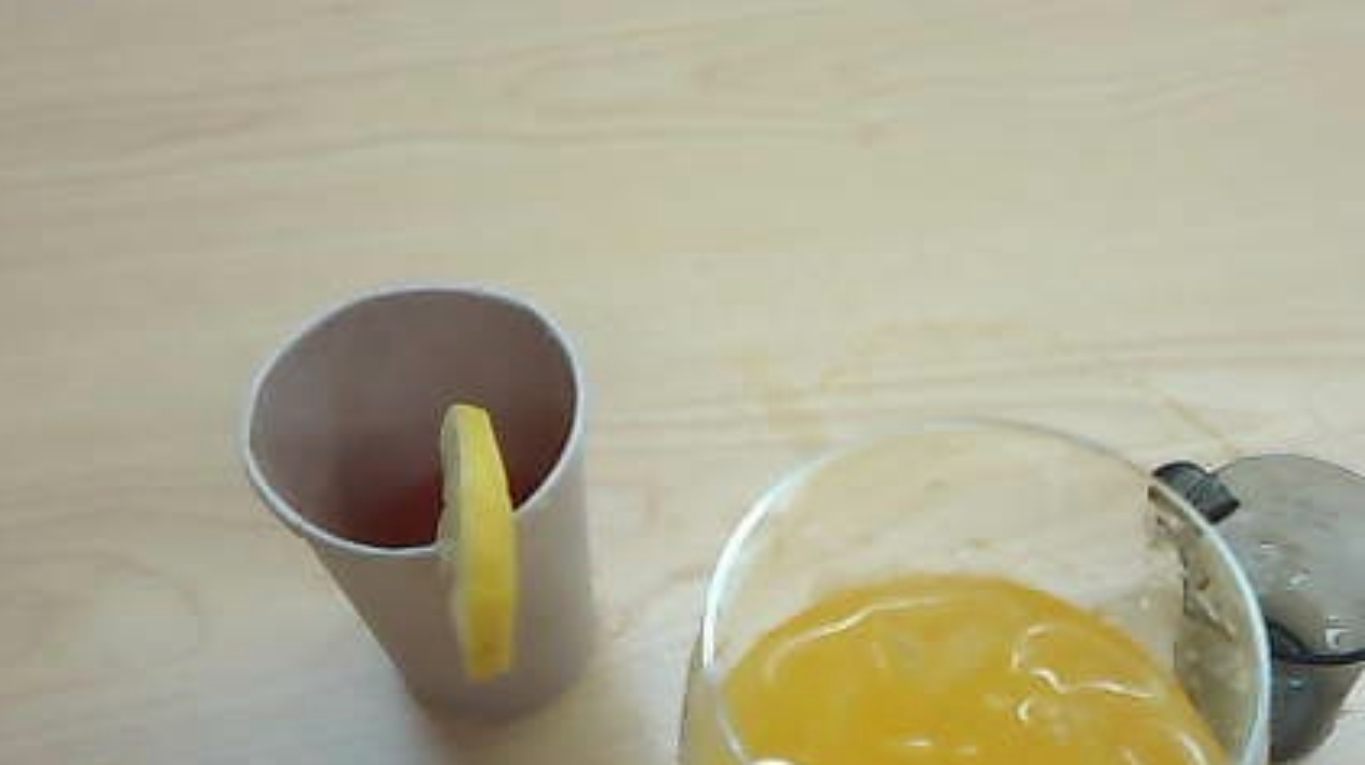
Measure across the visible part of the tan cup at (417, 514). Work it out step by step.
Physical span ≈ 10.1 cm
Opposite edges: (410, 286), (423, 698)
Apparent span = √((423 - 410)² + (698 - 286)²) = 412 px
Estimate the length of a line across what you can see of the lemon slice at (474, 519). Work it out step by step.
Physical span ≈ 5.3 cm
Opposite edges: (467, 405), (486, 677)
Apparent span = √((486 - 467)² + (677 - 405)²) = 273 px
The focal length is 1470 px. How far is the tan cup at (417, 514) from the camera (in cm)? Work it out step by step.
Depth = focal length · physical span / apparent span = 1470 · 10.1 / 412 = 36.0 cm
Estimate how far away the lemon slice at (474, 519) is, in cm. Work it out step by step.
Depth = focal length · physical span / apparent span = 1470 · 5.3 / 273 = 28.5 cm
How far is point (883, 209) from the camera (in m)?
0.485
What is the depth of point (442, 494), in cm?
38.0
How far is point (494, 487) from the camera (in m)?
0.274
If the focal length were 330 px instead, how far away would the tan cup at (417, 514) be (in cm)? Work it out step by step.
Depth = focal length · physical span / apparent span = 330 · 10.1 / 412 = 8.1 cm
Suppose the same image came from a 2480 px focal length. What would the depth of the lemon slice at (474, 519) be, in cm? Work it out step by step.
Depth = focal length · physical span / apparent span = 2480 · 5.3 / 273 = 48.1 cm
